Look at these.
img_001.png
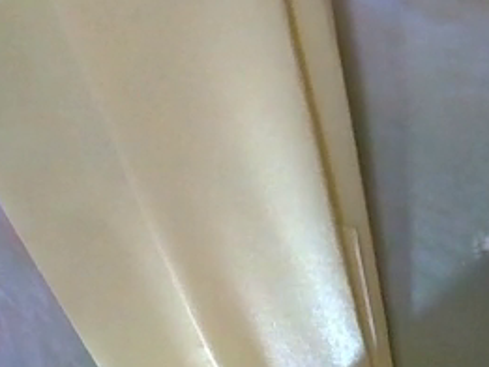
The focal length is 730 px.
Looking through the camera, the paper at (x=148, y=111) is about nine centimetres away.
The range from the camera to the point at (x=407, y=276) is seven centimetres.
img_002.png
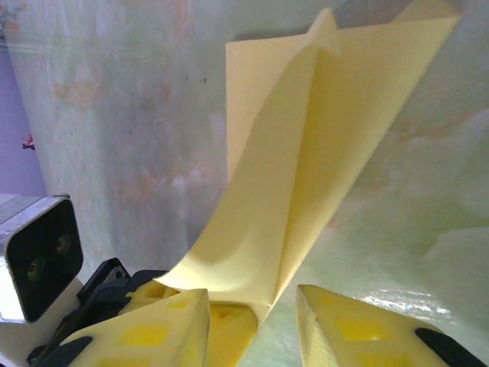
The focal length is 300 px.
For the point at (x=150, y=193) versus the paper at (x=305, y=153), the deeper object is the point at (x=150, y=193).
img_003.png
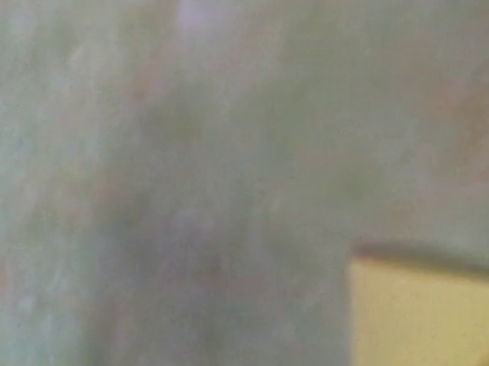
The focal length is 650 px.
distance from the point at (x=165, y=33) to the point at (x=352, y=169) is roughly ten centimetres
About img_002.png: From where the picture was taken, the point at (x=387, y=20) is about eight centimetres away.
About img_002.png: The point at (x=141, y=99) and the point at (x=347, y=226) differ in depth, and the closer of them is the point at (x=347, y=226).
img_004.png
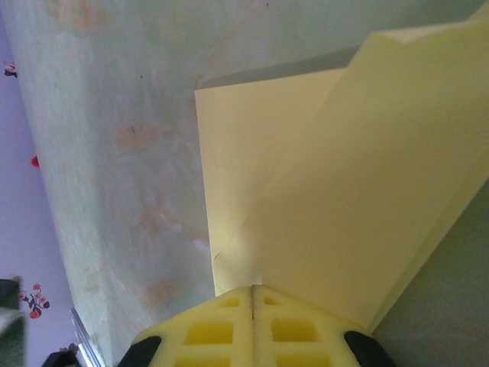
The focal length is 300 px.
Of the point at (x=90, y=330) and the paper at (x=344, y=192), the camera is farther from the point at (x=90, y=330).
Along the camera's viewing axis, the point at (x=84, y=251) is thirty-four centimetres out.
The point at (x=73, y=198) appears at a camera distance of thirty-three centimetres.
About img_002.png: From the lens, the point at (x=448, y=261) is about nine centimetres away.
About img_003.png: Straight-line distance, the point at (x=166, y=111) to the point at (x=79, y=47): eight centimetres.
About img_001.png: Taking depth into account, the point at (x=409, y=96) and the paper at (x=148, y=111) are four centimetres apart.
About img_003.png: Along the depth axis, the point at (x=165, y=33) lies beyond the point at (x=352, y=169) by seven centimetres.
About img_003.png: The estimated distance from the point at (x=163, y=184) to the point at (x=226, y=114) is five centimetres.
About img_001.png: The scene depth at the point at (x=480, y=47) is five centimetres.
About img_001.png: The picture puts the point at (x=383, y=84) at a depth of six centimetres.
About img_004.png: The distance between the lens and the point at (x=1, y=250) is fifty-five centimetres.
